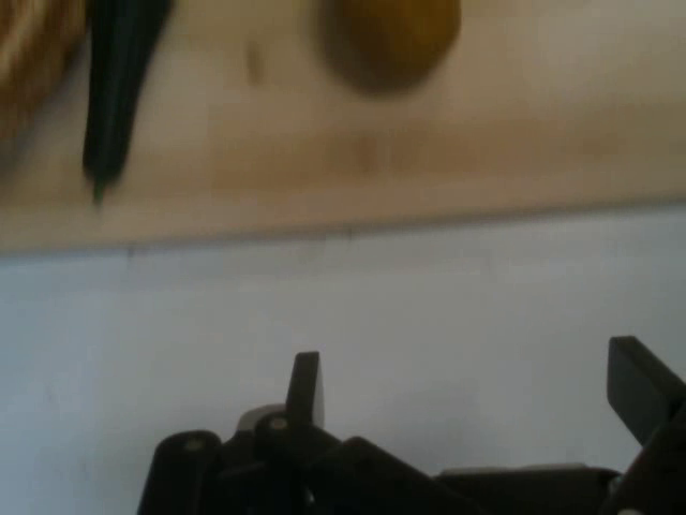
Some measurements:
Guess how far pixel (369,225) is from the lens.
13 inches
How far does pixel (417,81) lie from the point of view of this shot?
13 inches
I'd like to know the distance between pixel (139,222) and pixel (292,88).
4 inches
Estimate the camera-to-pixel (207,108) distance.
13 inches
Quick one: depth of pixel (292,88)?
13 inches
